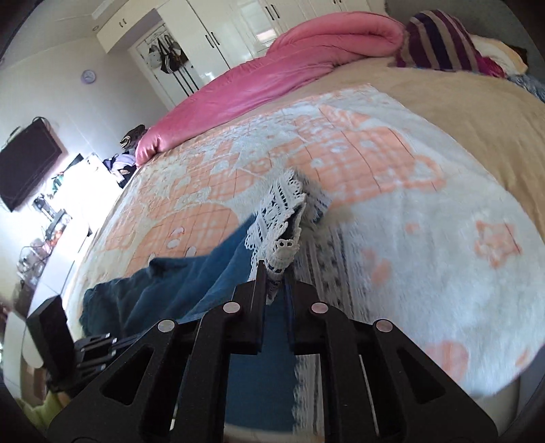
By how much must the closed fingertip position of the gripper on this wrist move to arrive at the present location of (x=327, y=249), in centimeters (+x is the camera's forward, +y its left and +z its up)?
(7.5, -5.4, 0.4)

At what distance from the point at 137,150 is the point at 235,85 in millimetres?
669

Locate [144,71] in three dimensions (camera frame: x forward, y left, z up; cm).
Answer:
(231.1, 210.4, 240.3)

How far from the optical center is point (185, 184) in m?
0.507

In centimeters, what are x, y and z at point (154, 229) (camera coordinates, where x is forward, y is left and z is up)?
(42.4, 27.0, -2.7)

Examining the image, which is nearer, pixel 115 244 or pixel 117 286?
pixel 117 286

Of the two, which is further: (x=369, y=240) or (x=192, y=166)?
(x=192, y=166)

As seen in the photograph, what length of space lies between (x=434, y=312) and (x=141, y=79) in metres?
3.888

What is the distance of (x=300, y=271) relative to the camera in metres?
0.194

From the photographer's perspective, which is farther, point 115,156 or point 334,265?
point 115,156

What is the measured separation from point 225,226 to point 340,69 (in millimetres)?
928

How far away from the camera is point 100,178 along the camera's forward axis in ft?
4.391

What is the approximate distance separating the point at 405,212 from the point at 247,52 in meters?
2.724

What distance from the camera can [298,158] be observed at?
0.355 metres

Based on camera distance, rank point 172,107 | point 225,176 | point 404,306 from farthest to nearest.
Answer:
point 172,107, point 225,176, point 404,306

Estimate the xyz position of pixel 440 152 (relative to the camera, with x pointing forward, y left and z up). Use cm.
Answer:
(21.7, -23.8, 9.3)

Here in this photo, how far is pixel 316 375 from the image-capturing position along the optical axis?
12.6cm

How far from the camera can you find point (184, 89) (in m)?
2.742

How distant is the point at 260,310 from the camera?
8.0 centimetres

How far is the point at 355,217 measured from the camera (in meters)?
0.220

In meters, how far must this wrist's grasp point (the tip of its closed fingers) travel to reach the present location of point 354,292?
0.083

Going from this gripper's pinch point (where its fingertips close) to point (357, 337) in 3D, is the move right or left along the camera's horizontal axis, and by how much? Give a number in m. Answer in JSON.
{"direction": "right", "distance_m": 0.031}

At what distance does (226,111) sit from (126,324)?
80.5 centimetres

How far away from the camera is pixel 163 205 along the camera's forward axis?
482mm

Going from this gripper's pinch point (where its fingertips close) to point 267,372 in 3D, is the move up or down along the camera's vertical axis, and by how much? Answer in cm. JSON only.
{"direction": "down", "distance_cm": 9.8}

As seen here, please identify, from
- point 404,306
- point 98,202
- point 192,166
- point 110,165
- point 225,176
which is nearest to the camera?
point 404,306

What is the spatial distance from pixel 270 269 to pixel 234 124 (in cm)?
69.7
